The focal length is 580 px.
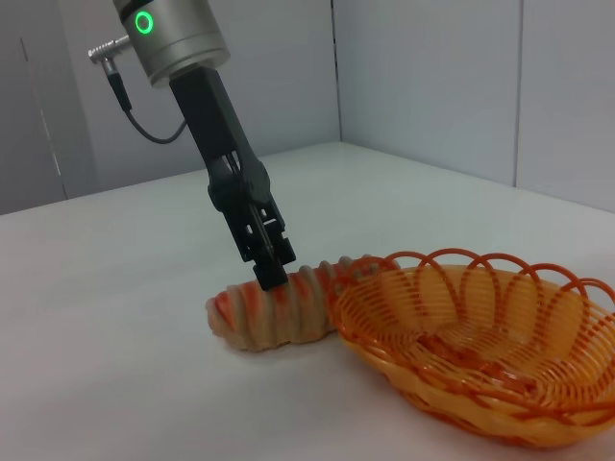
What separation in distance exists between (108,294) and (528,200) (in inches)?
17.54

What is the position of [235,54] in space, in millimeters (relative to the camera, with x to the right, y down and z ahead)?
(-122, -278, 915)

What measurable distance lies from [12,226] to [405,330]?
22.58 inches

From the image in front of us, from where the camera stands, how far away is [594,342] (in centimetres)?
32.8

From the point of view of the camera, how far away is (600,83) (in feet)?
1.830

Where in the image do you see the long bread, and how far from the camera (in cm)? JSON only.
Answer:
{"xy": [274, 309], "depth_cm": 39.4}

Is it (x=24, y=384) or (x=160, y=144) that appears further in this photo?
(x=160, y=144)

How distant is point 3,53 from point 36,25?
4.02 inches

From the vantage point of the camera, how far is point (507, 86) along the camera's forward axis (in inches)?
26.06

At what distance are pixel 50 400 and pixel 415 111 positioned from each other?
61.3 centimetres

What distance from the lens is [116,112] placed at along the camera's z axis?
0.869m

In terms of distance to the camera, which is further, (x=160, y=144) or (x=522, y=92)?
(x=160, y=144)

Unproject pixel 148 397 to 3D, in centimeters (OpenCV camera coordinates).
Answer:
(-10.5, 10.5, 37.1)

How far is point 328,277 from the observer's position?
0.412 metres

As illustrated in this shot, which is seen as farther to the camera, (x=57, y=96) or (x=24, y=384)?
(x=57, y=96)

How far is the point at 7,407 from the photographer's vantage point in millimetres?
375

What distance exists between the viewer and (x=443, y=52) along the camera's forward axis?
74.3 cm

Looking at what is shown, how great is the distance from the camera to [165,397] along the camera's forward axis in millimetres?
369

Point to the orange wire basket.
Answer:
[480, 356]
